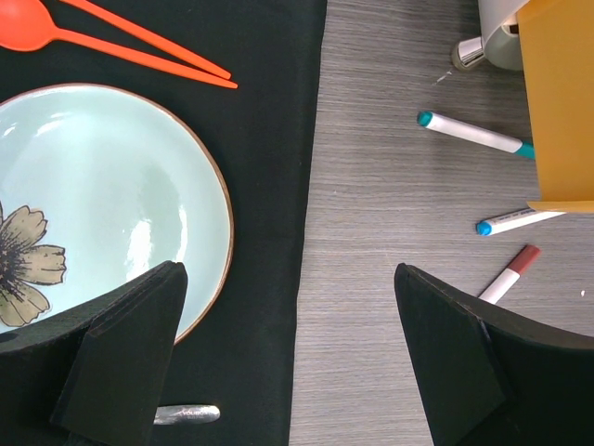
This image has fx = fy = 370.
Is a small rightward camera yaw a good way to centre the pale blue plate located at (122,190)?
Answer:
no
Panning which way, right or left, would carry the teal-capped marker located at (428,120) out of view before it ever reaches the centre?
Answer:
left
